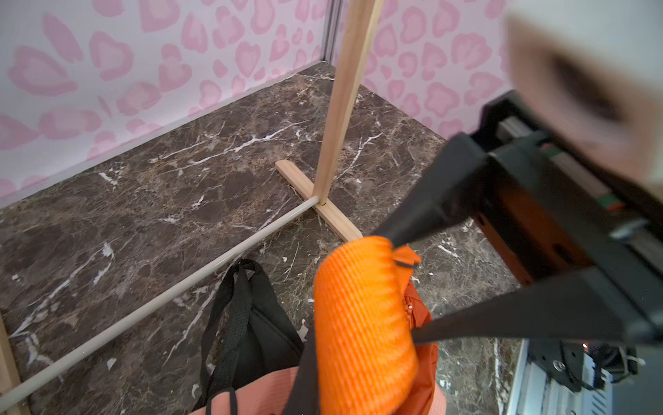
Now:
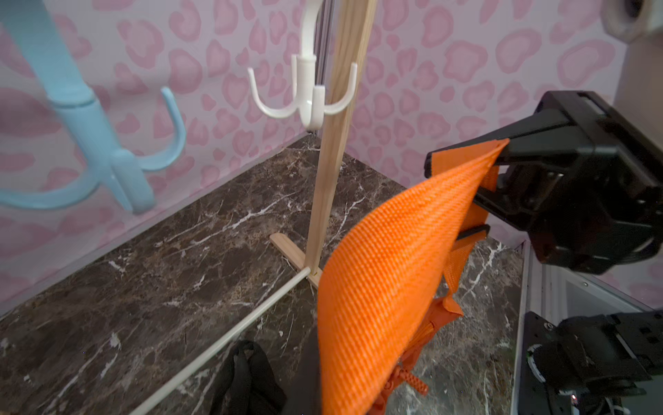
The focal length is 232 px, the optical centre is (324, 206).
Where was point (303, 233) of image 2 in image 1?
[312, 163]
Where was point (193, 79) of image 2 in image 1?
out of view
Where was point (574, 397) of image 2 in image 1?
[585, 346]
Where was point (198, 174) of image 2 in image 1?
[197, 90]
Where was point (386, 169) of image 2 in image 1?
[407, 107]
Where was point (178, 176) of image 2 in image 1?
[173, 88]
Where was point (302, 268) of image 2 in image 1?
[310, 197]
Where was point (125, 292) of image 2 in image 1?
[118, 204]
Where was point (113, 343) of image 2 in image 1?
[106, 253]
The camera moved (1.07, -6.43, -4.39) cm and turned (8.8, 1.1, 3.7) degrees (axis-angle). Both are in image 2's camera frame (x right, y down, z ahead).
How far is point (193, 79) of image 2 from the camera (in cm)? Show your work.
Same point in image 1: out of view, so can't triangulate
Estimated depth ≈ 46.1 cm
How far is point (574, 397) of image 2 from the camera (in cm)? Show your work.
Same point in image 1: (585, 346)
Lens distortion: small, but non-square pixels can throw off triangulation
Estimated depth ≈ 39.0 cm
